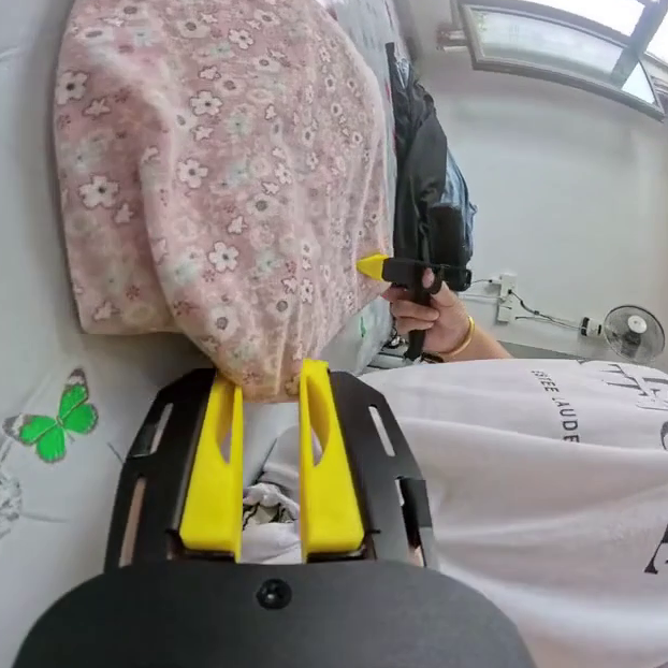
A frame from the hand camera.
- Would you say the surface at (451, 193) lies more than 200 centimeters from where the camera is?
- no
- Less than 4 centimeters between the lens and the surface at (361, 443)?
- no
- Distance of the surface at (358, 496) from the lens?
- 7.0 centimeters
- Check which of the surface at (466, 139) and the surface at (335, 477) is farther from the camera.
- the surface at (466, 139)
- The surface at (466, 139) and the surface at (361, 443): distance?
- 202.4 centimeters
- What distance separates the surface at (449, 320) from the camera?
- 39.0 centimeters
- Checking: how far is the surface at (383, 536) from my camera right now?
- 6.0 centimeters
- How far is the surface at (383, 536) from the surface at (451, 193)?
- 96.4 centimeters
